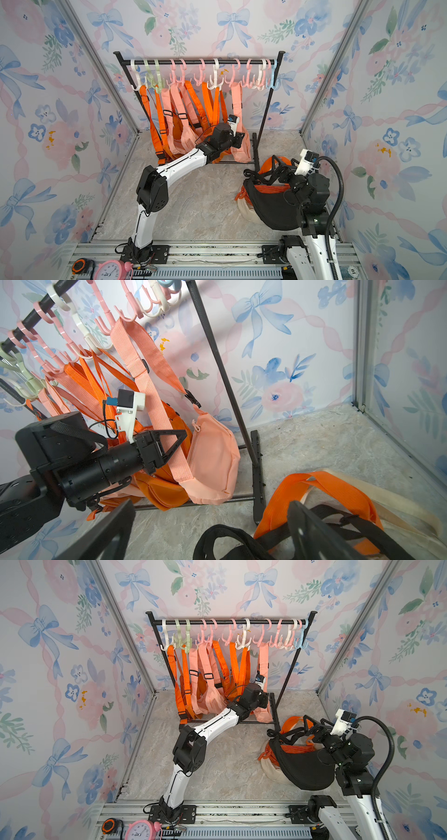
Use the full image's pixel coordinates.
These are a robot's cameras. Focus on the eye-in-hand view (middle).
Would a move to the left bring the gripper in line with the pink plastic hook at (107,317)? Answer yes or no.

yes

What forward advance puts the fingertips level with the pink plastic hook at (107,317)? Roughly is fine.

Only counting the approach direction, the pink plastic hook at (107,317) is forward of the fingertip plane by 29 cm.

